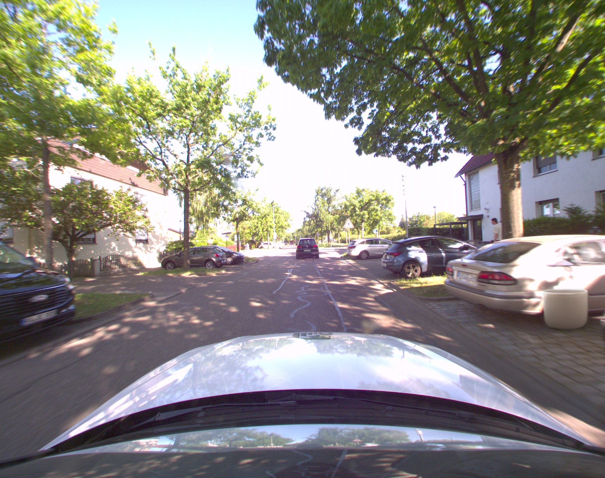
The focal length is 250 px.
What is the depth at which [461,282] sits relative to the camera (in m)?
4.64

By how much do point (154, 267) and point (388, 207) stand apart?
116ft

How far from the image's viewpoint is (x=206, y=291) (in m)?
8.51

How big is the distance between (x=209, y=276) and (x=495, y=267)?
11.4m

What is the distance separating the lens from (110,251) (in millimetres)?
17672

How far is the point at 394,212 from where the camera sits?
4112 cm

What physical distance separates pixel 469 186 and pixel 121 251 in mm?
28470

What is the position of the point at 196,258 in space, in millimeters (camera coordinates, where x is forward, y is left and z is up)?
(15492, 6495, -1189)

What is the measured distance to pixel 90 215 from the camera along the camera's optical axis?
12.1m

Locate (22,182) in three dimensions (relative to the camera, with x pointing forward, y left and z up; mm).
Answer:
(10863, 11861, 2368)

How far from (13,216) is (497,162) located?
18802 mm

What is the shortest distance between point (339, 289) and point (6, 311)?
22.0 ft

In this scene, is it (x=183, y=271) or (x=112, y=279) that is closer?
(x=112, y=279)

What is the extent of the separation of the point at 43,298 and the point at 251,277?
710 cm

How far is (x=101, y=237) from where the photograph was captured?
17060 millimetres

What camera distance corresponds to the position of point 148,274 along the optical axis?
13.1 meters

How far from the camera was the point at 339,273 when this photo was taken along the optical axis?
1104cm

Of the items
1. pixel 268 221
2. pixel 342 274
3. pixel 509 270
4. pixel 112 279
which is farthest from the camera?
pixel 268 221

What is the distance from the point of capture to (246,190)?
21.8m

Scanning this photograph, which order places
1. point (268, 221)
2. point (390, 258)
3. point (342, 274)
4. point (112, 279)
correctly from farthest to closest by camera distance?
point (268, 221), point (112, 279), point (342, 274), point (390, 258)

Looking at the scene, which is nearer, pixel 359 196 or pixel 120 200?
pixel 120 200

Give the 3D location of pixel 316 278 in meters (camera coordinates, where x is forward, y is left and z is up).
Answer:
(9.56, -0.56, -1.52)
